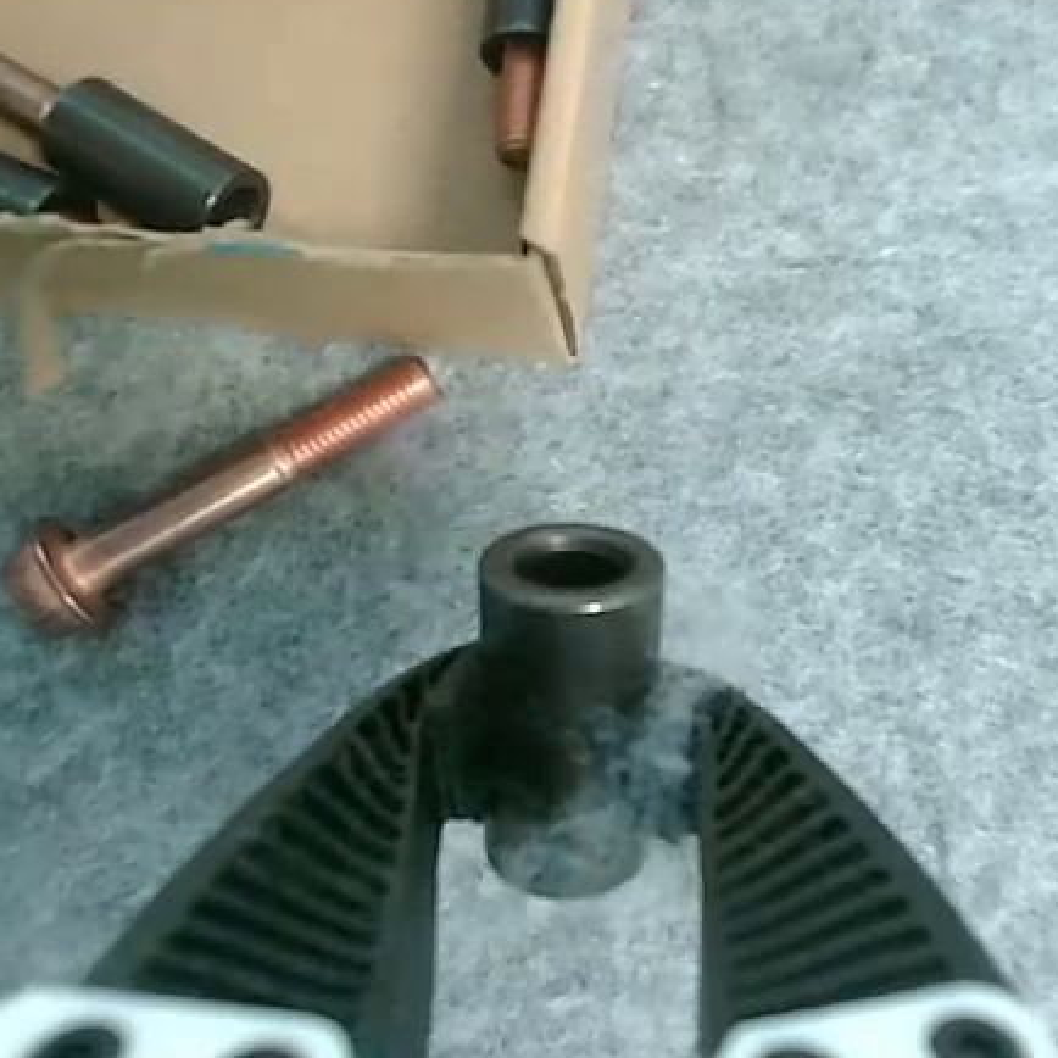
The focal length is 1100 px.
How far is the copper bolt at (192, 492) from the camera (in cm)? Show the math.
Real size ≈ 7.1 cm
Opposite edges: (20, 607), (392, 361)
Apparent size = sqrt((392 - 20)^2 + (607 - 361)^2) = 446 px
Distance = focal length * real size / apparent size = 1100 * 7.1 / 446 = 17.5 cm
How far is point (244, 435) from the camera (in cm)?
19.3
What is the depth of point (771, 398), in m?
0.191
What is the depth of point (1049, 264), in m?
0.193
